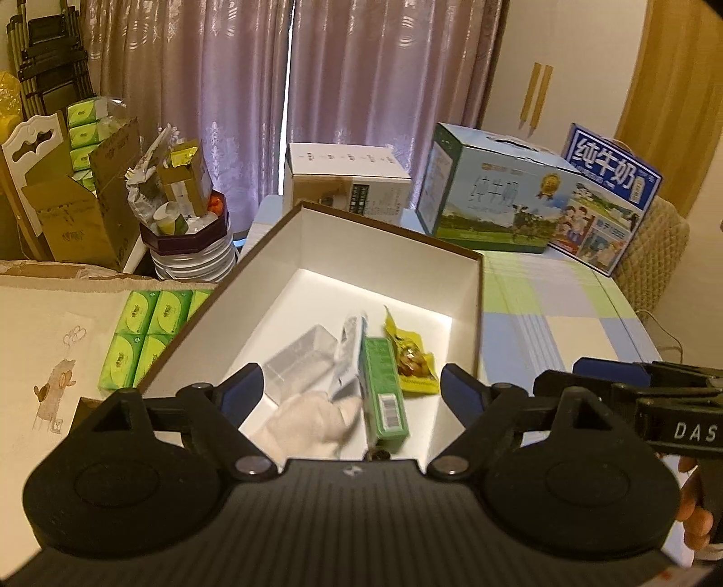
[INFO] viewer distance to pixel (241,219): 1577 millimetres.
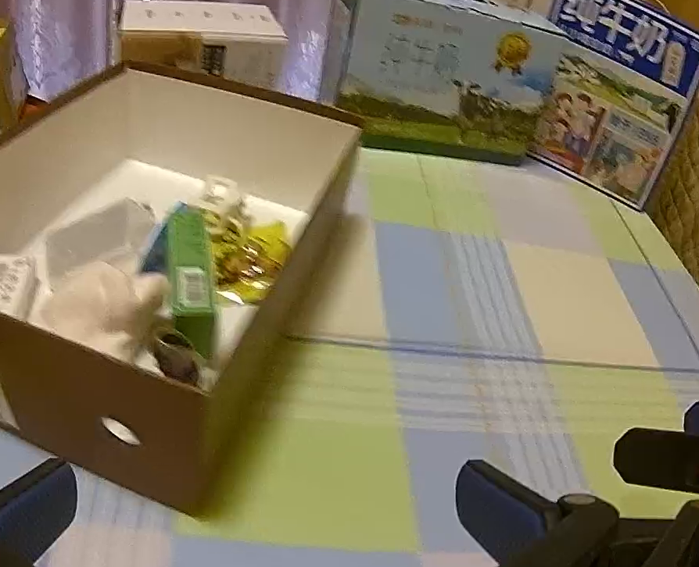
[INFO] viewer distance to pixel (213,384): 240 millimetres.
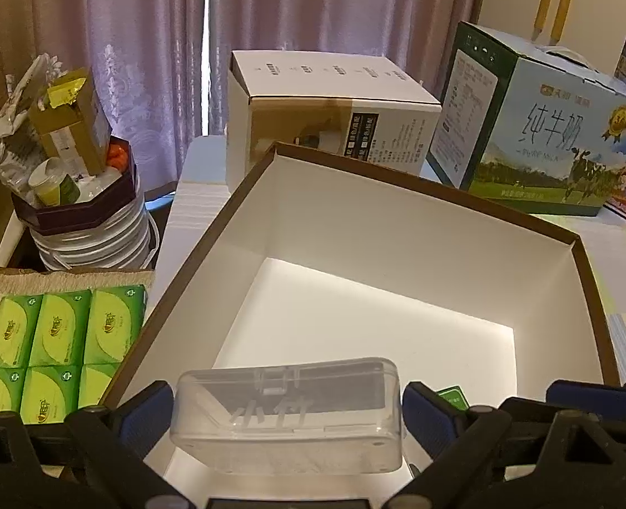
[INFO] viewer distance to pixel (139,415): 106 millimetres.
